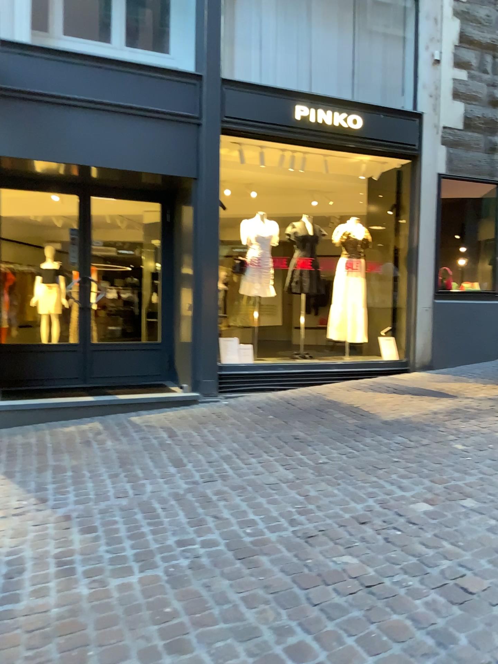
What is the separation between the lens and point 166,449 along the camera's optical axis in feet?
13.2

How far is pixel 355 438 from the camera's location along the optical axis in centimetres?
405

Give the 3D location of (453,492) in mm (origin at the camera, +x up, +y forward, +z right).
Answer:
(-874, 2873, 1071)

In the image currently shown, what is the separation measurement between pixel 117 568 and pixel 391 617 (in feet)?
3.64

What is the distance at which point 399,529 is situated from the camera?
8.23ft

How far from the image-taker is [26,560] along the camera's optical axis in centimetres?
237

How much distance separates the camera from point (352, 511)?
275 cm

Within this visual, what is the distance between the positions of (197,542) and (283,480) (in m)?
0.90

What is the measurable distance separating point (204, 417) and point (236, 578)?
2.83m

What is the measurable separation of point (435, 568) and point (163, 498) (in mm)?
1497

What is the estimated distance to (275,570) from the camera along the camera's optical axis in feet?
7.20

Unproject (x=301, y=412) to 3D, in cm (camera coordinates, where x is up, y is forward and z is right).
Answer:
(-79, 497, 48)

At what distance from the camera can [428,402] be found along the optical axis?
4953 mm

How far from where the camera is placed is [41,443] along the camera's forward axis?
424 centimetres

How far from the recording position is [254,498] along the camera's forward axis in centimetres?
299

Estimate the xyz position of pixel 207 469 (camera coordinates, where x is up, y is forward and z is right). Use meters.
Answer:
(-0.92, 3.52, -0.26)
